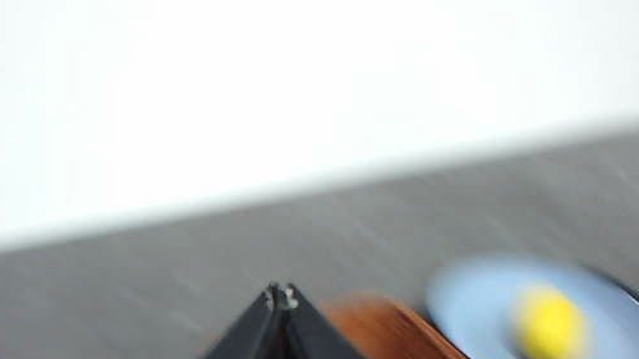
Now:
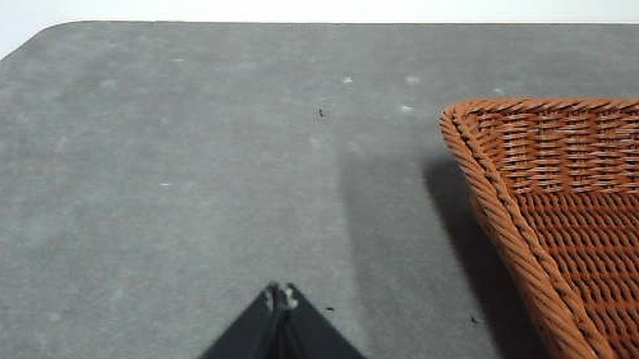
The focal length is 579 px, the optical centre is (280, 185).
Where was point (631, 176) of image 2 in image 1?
hidden
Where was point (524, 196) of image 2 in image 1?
out of view
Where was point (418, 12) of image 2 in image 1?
[181, 200]
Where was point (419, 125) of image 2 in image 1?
[193, 336]
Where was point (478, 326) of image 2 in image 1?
out of view
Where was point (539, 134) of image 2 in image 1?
hidden
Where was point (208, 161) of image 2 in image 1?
out of view
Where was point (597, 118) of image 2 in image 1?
hidden
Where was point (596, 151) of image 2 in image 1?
hidden
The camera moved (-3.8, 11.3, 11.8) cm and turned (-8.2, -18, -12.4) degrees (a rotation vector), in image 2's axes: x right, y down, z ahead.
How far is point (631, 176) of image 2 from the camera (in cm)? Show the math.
In image 1: hidden, so can't triangulate
Estimated depth: about 38.4 cm
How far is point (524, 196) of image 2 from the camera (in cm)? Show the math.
In image 1: out of view, so can't triangulate
Estimated depth: about 38.0 cm
